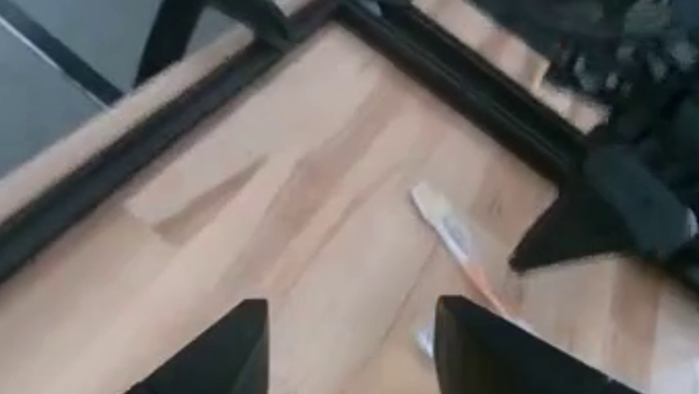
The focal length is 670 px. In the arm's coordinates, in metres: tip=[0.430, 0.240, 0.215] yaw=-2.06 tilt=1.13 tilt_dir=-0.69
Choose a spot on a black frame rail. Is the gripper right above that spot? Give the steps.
Black frame rail: pixel (192, 102)
Where the gripper would land: below the picture
Offset right in the picture ≈ -0.006 m
Offset up in the picture ≈ 0.279 m
Picture right, in the arm's axes = (cos(yaw), sin(yaw)) = (cos(-2.06), sin(-2.06)) = (-0.470, -0.883)
Picture up, in the arm's axes = (-sin(yaw), cos(yaw)) = (0.883, -0.470)
Move = offset right × picture right + offset up × picture up = -0.006 × (-0.470, -0.883) + 0.279 × (0.883, -0.470) = (0.249, -0.126) m
New position = tip + move = (0.430, 0.240) + (0.249, -0.126) = (0.679, 0.114) m
Distance to move = √(0.249² + (-0.126)²) = 0.279 m
Lined up (within 0.02 m)? 0.279 ≥ 0.02, so no
